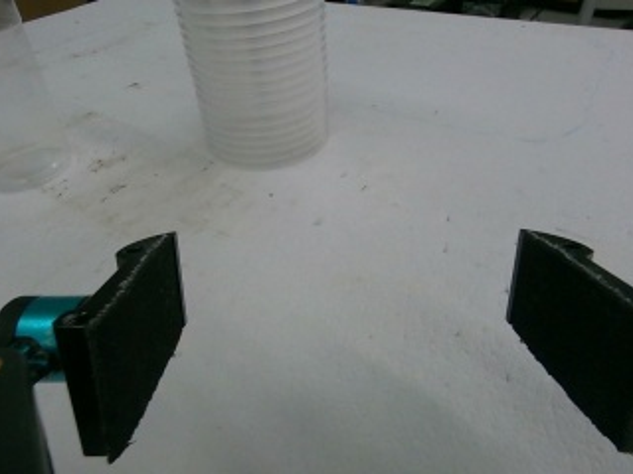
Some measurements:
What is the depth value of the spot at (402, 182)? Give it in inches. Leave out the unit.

8.0

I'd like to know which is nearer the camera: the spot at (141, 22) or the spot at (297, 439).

spot at (297, 439)

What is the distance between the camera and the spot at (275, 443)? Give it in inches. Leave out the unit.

4.6

